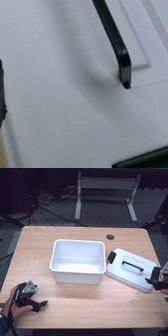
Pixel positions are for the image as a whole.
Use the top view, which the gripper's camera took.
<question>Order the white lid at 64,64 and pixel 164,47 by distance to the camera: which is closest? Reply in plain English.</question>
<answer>The white lid at 64,64 is closer to the camera.</answer>
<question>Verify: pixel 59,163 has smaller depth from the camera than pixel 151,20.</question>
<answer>yes</answer>
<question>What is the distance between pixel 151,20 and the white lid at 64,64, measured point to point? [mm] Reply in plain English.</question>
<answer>My estimate is 97 millimetres.</answer>
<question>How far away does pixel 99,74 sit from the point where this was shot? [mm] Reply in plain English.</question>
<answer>It's 203 millimetres away.</answer>
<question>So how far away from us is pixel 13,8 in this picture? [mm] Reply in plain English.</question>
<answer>I'd say 206 millimetres.</answer>
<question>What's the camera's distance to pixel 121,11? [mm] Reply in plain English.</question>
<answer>Its depth is about 239 millimetres.</answer>
